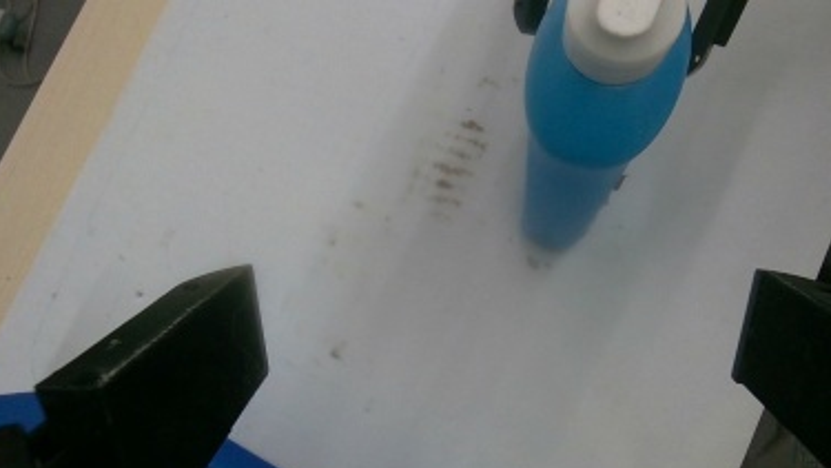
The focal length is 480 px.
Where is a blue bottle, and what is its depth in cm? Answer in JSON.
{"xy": [610, 52], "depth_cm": 13.2}
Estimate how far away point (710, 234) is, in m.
0.307
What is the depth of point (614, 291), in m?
0.309
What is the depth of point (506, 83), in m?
0.334
